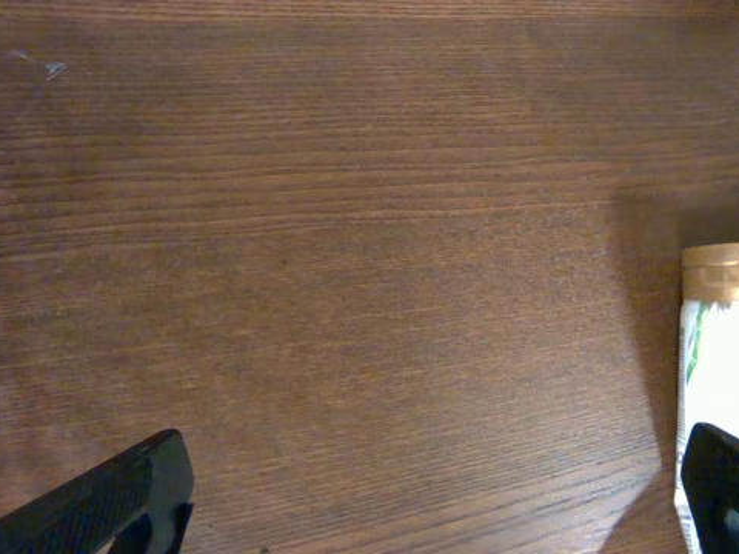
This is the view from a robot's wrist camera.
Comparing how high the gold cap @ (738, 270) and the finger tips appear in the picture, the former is higher.
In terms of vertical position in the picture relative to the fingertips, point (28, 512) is further down.
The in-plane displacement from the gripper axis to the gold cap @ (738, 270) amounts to 14 centimeters to the right and 3 centimeters down.
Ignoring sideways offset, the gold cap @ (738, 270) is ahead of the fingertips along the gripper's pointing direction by 14 centimeters.
